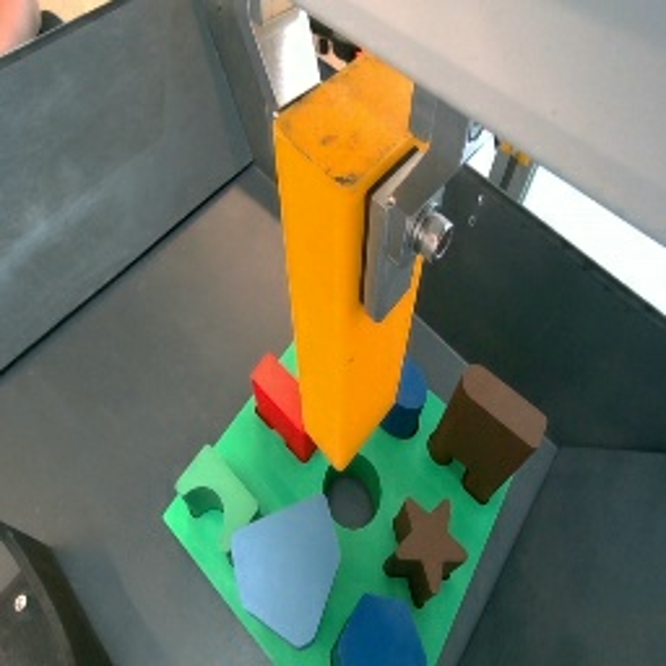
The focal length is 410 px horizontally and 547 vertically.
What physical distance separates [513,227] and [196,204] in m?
0.402

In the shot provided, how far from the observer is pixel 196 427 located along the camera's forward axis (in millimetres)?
436

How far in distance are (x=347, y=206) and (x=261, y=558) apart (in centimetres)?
18.8

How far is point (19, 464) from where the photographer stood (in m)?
0.414

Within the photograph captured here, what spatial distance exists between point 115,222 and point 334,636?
43.5cm

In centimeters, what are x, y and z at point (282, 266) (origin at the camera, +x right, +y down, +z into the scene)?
(-5.6, -6.5, 52.8)

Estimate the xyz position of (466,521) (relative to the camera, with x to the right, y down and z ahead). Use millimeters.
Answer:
(125, 125, 356)

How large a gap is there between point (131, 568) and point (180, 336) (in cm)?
19.3

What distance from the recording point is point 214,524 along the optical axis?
1.147ft

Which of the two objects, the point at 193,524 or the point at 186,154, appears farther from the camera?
the point at 186,154

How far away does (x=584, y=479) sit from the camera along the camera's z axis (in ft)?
1.284

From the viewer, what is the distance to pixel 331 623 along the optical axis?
1.052ft

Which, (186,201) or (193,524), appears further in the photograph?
(186,201)

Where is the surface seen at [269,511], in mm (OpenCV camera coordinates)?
(-49, 117, 354)

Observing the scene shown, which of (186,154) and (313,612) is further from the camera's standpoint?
(186,154)

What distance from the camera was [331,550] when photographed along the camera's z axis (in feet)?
0.814

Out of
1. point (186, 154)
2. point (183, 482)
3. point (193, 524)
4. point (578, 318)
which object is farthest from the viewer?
point (186, 154)

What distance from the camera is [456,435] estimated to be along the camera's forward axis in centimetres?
33.2

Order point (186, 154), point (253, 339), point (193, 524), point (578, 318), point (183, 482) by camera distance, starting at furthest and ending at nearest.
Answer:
point (186, 154) → point (253, 339) → point (578, 318) → point (193, 524) → point (183, 482)

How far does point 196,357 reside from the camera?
1.543 feet

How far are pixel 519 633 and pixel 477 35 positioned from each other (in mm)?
379

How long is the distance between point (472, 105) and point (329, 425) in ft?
0.520

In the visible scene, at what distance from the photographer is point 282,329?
19.28 inches
